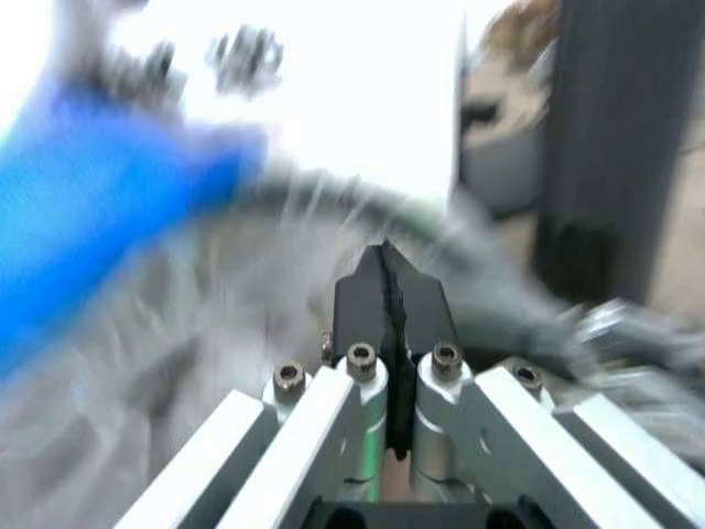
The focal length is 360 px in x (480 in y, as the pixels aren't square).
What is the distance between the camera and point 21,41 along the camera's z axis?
0.803 feet

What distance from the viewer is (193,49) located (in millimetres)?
340

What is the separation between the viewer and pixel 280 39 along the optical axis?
371mm

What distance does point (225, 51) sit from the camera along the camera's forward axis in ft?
1.153

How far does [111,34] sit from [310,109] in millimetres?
190

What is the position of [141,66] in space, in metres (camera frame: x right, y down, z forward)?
(-0.190, -0.137, 0.324)

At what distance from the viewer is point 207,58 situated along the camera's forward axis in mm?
347

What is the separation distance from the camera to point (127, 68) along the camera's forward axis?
319mm

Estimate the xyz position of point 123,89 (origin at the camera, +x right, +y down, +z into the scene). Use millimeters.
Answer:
(-204, -120, 321)

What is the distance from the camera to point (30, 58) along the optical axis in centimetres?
24.8

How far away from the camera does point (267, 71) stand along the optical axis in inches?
14.69

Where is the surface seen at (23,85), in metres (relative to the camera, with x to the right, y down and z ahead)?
(-0.226, -0.094, 0.247)

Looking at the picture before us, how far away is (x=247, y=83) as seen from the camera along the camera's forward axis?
368mm
